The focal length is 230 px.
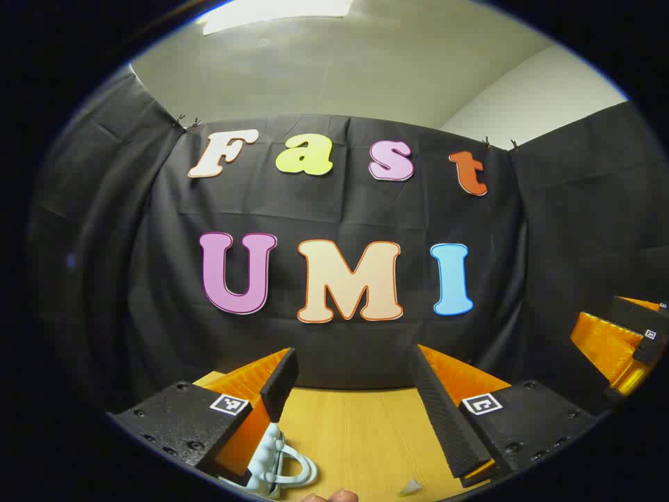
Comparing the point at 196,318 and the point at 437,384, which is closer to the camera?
the point at 437,384

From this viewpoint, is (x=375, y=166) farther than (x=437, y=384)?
Yes

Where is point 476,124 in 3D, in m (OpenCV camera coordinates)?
(1.238, -1.323, 1.398)

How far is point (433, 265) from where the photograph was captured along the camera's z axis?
2.350 feet

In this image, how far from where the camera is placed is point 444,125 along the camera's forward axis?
5.733 feet

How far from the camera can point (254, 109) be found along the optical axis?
6.264ft

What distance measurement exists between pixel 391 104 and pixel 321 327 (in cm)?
222.0

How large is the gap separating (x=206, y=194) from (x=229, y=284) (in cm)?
41.3

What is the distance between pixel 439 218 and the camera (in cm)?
76.5

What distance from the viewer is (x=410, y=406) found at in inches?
20.46

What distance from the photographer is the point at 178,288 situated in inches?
26.45

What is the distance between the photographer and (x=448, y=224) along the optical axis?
0.761 meters

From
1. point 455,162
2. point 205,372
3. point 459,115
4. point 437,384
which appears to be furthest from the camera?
point 459,115

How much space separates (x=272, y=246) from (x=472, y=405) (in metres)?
0.706

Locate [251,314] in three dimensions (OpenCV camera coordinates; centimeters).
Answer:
(-27.5, 23.0, 66.6)

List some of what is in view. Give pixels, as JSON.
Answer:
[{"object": "tabletop", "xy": [363, 432]}]

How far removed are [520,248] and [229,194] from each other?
1216mm

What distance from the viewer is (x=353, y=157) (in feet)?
2.669
